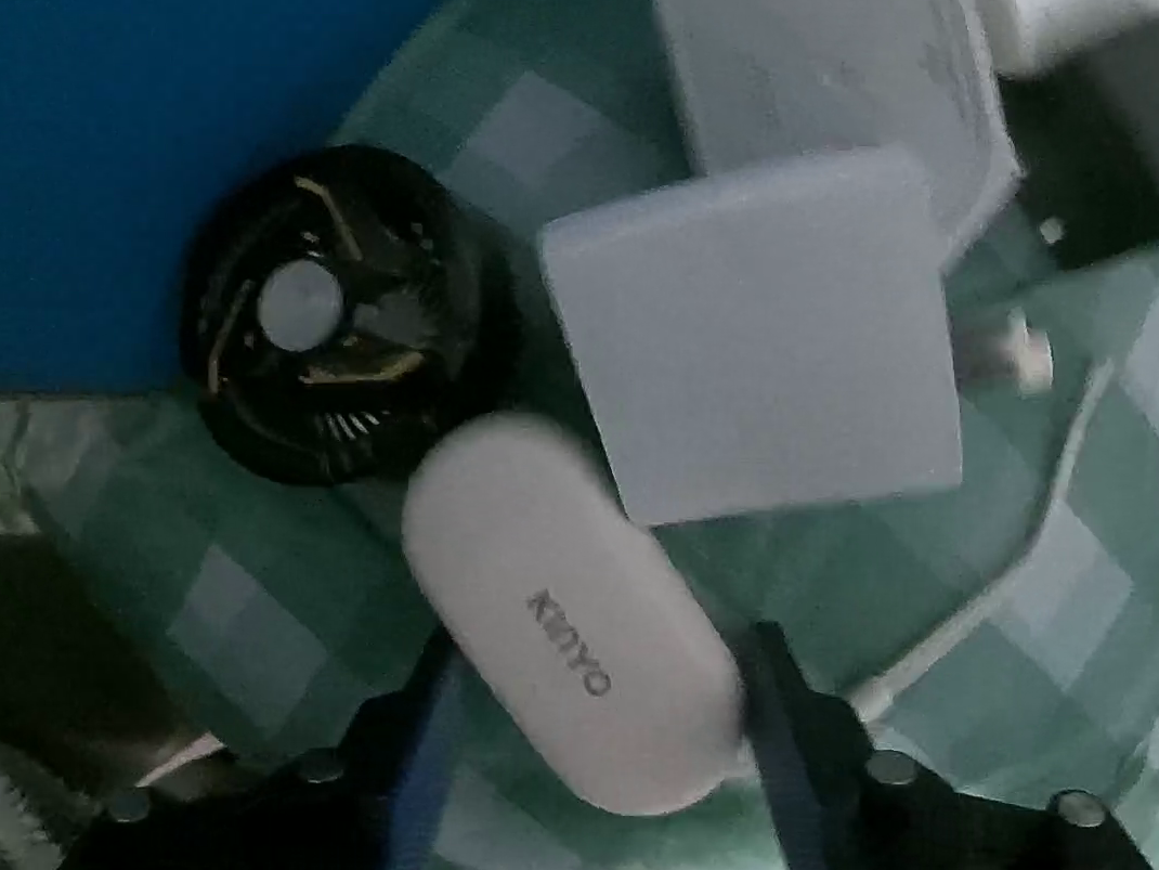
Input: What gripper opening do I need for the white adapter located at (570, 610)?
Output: 3.6 cm
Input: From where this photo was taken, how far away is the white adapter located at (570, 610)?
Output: 10.1 cm
